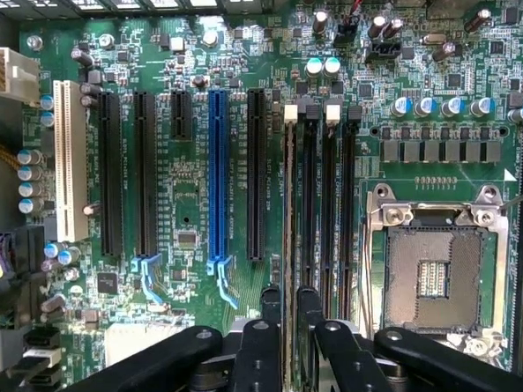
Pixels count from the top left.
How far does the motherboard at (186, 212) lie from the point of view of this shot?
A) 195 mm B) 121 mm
A)
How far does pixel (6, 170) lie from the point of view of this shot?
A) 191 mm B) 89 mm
A)
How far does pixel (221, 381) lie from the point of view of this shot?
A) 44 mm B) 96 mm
B)
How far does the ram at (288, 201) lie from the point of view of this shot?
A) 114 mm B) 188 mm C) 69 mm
B)
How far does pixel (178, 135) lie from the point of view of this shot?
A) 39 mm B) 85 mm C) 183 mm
C)
